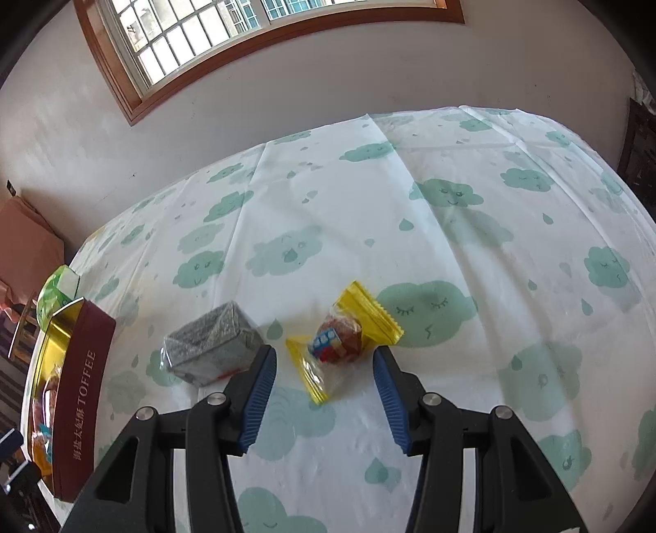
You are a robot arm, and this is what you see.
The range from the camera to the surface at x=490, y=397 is 10 centimetres.
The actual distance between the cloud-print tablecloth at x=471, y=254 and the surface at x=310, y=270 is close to 11 centimetres.
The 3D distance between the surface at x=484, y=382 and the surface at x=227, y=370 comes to 15 centimetres.
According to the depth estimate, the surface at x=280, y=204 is 24 centimetres from the camera.
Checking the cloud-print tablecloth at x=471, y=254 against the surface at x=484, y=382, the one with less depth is the surface at x=484, y=382.
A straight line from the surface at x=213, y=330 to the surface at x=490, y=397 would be 15 centimetres long.
